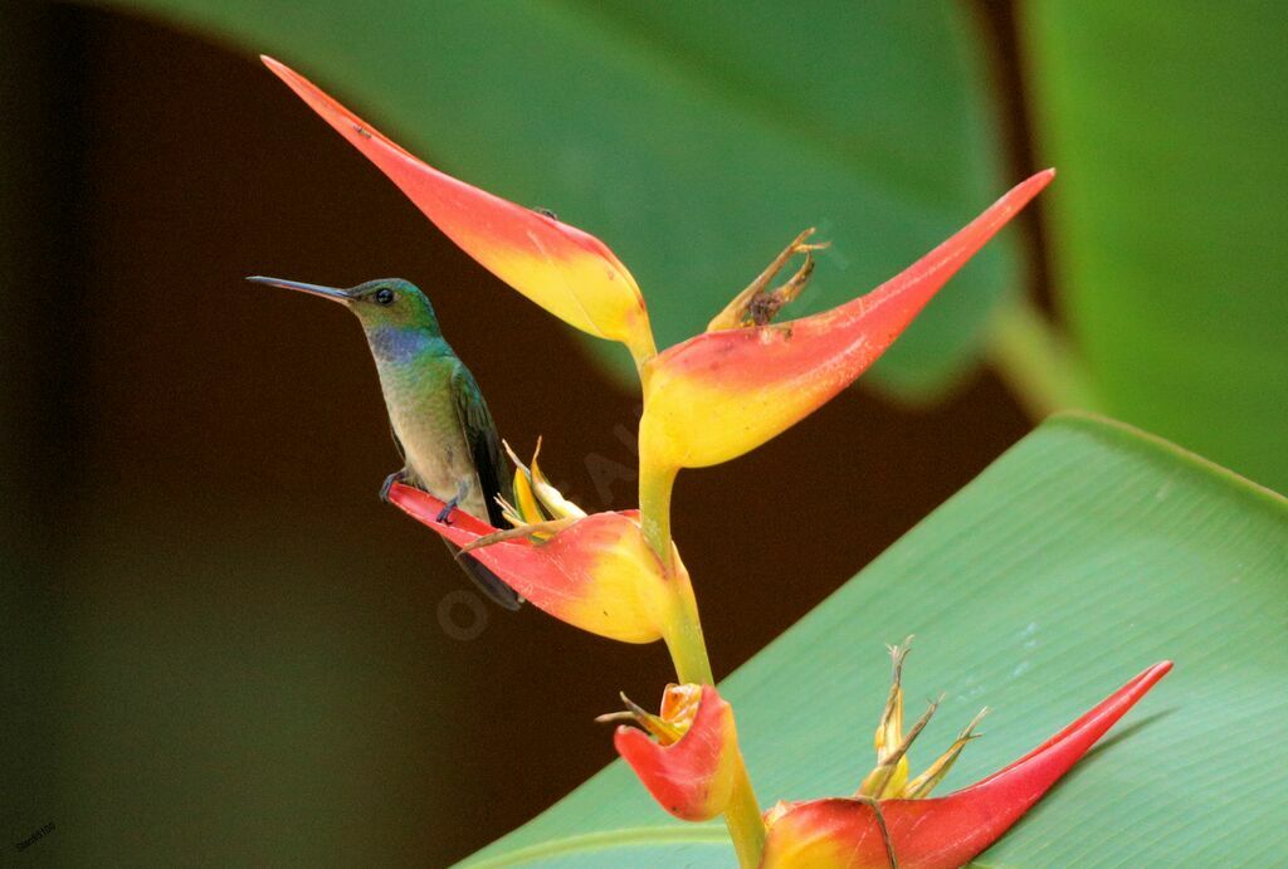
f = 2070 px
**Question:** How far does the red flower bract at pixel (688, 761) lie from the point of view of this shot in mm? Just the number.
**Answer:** 430

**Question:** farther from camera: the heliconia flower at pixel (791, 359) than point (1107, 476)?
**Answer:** No

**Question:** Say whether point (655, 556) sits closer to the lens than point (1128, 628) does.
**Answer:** Yes

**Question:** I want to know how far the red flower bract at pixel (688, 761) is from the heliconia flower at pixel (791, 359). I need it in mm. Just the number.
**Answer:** 86

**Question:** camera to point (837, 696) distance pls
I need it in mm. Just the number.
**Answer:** 644

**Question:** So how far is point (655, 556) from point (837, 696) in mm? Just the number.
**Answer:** 218

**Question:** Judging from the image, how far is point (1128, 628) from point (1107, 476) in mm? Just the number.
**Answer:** 63

